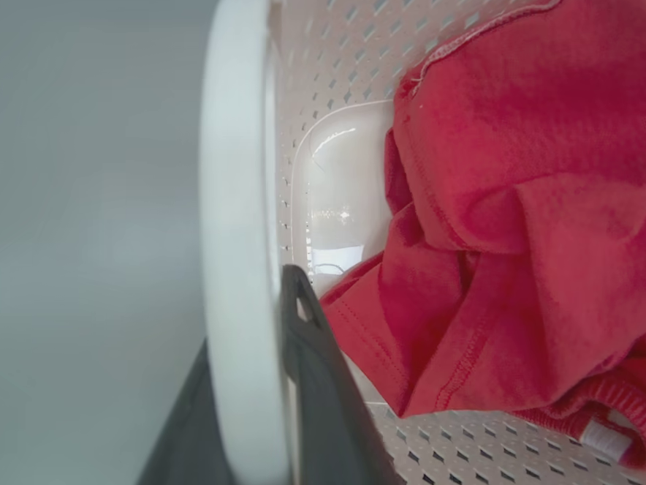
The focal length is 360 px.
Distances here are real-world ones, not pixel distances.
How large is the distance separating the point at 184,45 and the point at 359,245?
0.922ft

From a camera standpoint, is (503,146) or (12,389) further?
(12,389)

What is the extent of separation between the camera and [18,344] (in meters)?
0.289

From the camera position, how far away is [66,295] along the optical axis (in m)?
0.304

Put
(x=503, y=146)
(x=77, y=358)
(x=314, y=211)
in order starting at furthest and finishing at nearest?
(x=77, y=358) > (x=314, y=211) > (x=503, y=146)

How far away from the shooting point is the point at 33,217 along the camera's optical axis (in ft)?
0.991

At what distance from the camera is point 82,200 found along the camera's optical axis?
1.033 ft

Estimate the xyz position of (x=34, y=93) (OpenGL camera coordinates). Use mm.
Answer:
(-276, 146, -309)

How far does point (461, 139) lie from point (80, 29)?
1.210 feet

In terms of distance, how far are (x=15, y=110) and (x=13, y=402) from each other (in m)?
0.280

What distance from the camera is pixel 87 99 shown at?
12.66 inches

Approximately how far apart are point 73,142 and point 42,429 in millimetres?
276

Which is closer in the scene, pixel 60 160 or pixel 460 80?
pixel 460 80

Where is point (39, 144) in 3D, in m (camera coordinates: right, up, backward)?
(-0.271, 0.096, -0.308)

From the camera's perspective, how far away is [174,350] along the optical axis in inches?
12.67

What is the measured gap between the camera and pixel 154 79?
0.338 meters

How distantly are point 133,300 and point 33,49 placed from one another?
264 mm

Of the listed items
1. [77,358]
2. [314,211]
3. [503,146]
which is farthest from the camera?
[77,358]

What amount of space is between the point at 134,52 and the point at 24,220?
0.196 metres

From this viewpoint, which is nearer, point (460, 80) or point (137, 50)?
point (460, 80)

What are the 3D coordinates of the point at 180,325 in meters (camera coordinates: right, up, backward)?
(-0.136, -0.080, -0.324)

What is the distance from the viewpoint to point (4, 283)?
11.48 inches

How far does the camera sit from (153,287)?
1.061 feet
